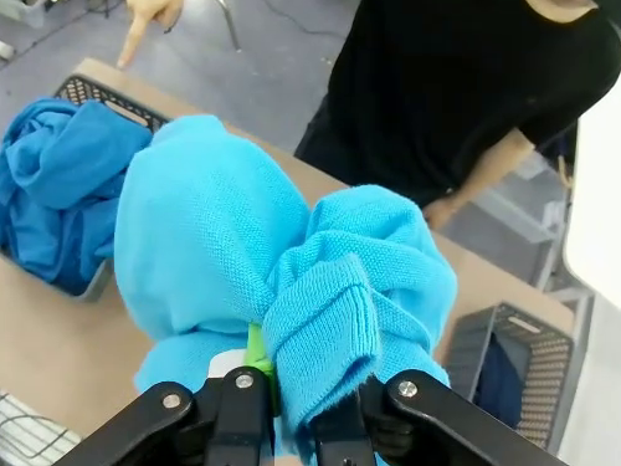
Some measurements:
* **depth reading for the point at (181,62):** 1774 mm
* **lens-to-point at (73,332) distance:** 636 mm
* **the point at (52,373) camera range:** 608 mm
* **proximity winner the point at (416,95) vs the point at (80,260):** the point at (80,260)
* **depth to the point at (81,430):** 597 mm
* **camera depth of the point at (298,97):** 1885 mm
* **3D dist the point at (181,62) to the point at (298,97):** 525 mm
